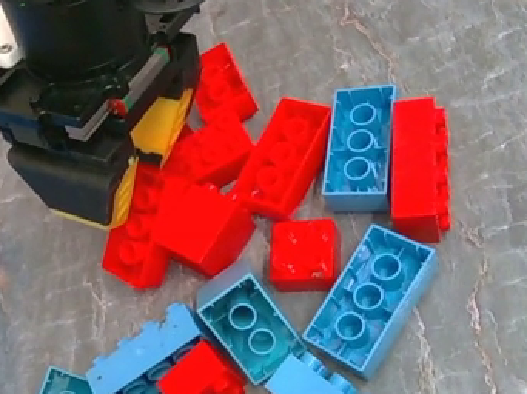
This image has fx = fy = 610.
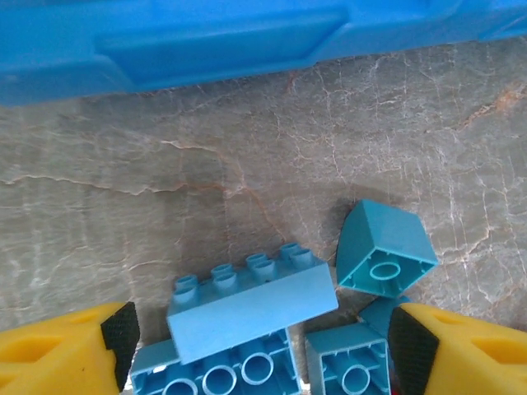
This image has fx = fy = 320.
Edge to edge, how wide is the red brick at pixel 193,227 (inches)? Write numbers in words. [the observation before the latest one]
two inches

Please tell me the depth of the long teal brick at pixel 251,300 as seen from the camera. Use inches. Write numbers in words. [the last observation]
five inches

